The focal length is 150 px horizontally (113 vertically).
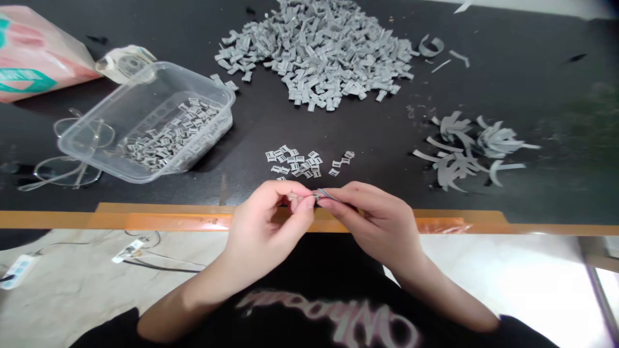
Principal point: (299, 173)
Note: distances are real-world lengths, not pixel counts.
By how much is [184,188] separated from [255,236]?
0.547 ft

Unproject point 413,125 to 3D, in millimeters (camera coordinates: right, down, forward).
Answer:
(192, -107, 255)

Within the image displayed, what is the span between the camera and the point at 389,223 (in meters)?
0.12

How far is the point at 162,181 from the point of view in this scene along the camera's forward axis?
0.21 metres

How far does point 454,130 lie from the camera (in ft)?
0.82

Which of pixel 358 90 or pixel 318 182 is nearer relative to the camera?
pixel 318 182

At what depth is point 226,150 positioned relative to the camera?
22.8 centimetres

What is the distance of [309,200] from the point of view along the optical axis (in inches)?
5.21

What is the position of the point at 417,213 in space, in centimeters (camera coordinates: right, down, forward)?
(17.7, 8.0, 22.7)

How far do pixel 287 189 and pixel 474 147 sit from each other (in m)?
0.33

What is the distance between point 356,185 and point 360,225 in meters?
0.05

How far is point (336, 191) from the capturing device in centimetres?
14.3

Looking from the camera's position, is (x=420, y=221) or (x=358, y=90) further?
(x=358, y=90)

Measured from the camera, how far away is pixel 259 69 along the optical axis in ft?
0.84

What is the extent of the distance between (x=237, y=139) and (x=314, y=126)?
12.4 cm

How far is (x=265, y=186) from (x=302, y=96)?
0.22 metres

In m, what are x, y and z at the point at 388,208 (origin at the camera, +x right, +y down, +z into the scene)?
(0.074, 0.038, 0.125)

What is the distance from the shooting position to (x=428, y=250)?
3.420ft

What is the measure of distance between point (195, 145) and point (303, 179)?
15.8 centimetres

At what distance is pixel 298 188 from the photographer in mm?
132
